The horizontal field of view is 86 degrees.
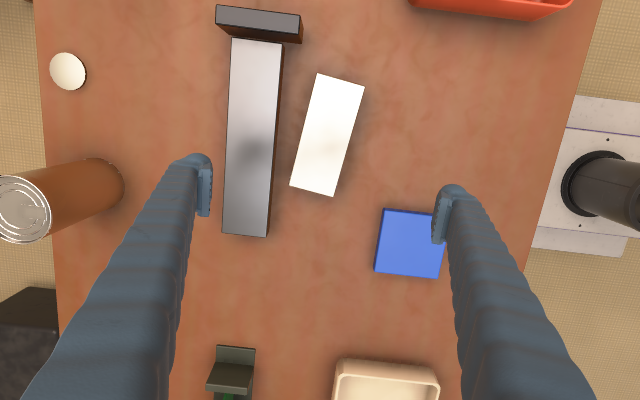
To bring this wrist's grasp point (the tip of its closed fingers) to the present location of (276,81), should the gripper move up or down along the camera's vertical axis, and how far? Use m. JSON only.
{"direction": "up", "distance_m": 0.135}

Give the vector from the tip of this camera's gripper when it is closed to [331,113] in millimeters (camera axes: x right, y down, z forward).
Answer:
(10, -98, 106)

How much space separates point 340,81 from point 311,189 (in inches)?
5.24

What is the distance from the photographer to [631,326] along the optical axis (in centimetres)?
138.7

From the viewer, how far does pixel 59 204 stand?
0.35 meters

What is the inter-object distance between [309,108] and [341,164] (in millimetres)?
77

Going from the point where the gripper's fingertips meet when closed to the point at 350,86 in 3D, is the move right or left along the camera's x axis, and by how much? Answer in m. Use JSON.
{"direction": "right", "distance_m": 0.032}

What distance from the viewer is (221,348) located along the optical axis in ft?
1.71

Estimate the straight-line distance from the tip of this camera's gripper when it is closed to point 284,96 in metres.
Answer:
0.19

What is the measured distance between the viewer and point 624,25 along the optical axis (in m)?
1.11

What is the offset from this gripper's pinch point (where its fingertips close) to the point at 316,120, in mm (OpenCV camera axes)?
(-8, -90, 108)

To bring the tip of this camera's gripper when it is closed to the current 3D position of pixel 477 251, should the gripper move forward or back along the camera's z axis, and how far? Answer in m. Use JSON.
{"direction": "back", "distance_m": 0.144}

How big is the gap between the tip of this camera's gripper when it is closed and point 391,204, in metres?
0.19

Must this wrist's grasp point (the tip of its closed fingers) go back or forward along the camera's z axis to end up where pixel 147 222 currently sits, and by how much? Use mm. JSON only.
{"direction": "back", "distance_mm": 156}

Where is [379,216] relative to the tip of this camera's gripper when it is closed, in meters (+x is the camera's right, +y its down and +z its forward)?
(0.078, 0.027, 0.169)

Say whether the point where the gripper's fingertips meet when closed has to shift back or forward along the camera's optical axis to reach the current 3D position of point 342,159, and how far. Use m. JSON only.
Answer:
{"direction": "forward", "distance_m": 0.120}

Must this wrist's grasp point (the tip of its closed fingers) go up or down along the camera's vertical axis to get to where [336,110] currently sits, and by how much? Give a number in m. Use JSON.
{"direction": "up", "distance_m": 0.102}

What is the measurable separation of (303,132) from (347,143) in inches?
2.16

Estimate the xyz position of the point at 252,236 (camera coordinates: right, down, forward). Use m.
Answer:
(-0.089, 0.048, 0.454)

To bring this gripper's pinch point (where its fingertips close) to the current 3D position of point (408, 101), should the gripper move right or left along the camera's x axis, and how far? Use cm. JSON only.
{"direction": "right", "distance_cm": 10.8}
